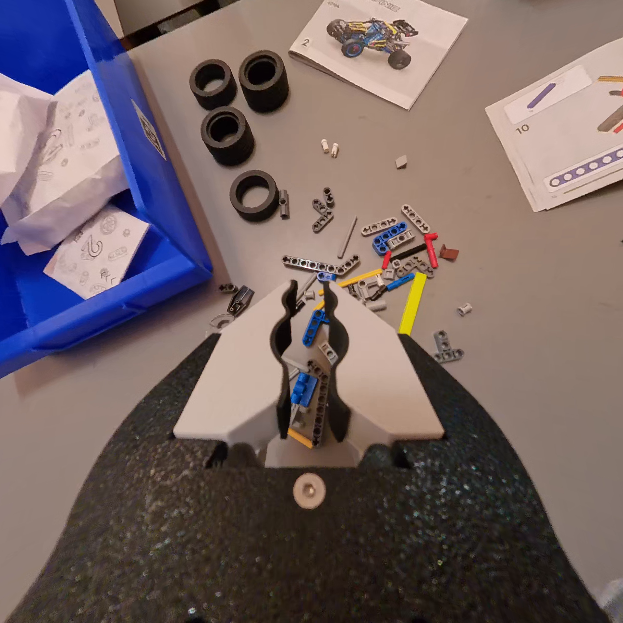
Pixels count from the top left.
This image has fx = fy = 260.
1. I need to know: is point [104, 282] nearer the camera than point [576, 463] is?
No
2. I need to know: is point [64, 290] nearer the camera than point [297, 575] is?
No
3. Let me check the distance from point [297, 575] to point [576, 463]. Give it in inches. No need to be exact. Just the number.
10
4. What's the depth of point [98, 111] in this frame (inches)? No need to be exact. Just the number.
9
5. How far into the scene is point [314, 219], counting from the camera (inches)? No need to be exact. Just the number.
9
